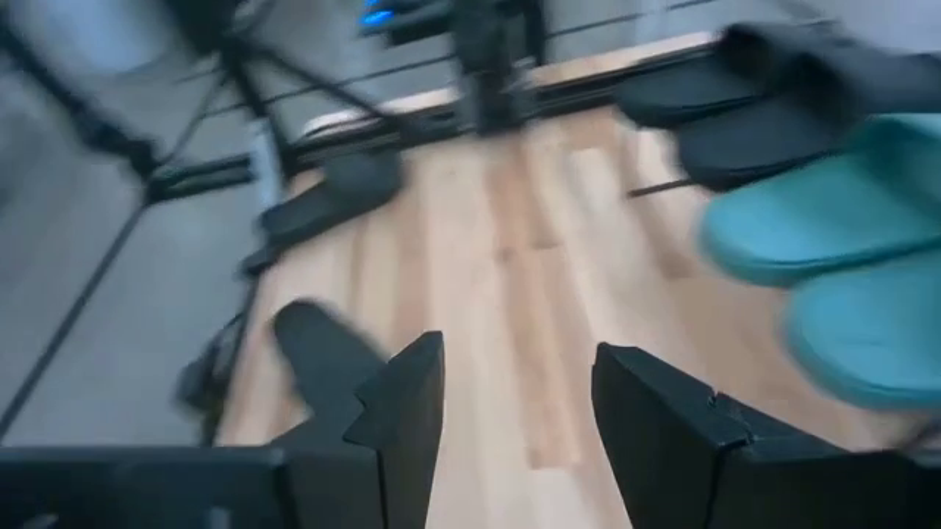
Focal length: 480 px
A horizontal line sweeps up the photo from the bottom edge. Which of the black slide at pixel (850,83) or the teal slide at pixel (844,213) does it touch first?
Answer:
The teal slide.
If you slide a sheet of paper up over the printed photo from its bottom edge, which of the teal slide at pixel (844,213) or the black slide at pixel (850,83) gets hidden first?
Answer:
The teal slide.
Should the operator aim the camera further right or left to push the teal slide at pixel (844,213) out of the frame sooner?
Answer:
Left.
If the gripper visits the teal slide at pixel (844,213) and then comes home, is the homeward part of the trip rightward as seen from the wrist camera?
Answer:
No.
